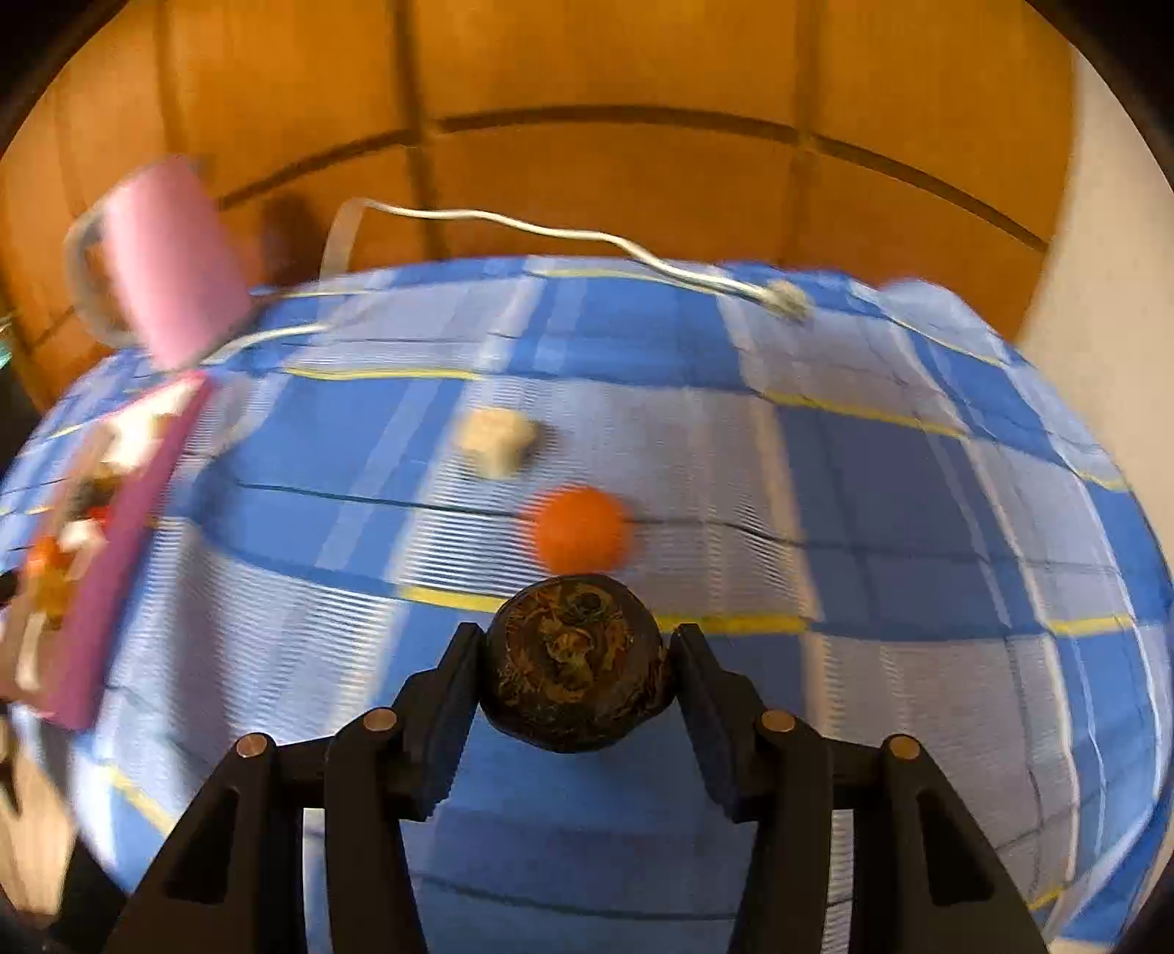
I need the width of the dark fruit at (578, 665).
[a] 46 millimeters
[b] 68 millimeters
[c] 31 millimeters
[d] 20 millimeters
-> a
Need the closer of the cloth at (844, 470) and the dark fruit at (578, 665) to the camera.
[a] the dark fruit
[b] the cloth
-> a
